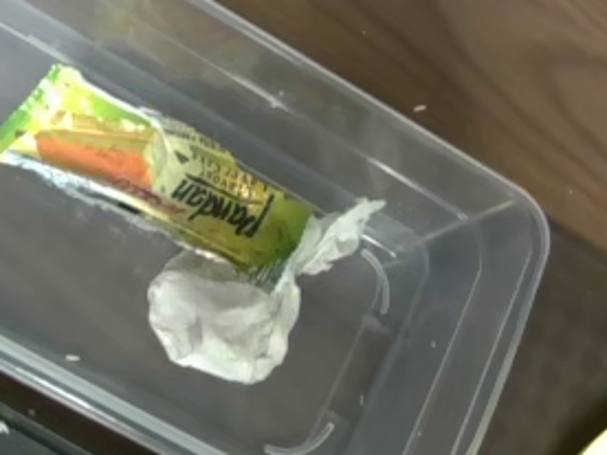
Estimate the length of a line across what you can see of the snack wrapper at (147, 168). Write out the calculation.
Real span ≈ 13.6 cm
Edge pixels: (18, 107), (301, 241)
Apparent span = √((301 − 18)² + (241 − 107)²) = 313 px
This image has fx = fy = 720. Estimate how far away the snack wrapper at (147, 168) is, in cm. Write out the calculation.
Distance = focal length × real span ÷ apparent span = 720 × 13.6 ÷ 313 = 31.3 cm
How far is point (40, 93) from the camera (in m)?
0.31
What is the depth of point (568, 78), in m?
0.41
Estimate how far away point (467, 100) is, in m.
0.39
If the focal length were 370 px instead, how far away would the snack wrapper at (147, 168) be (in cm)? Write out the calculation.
Distance = focal length × real span ÷ apparent span = 370 × 13.6 ÷ 313 = 16.1 cm
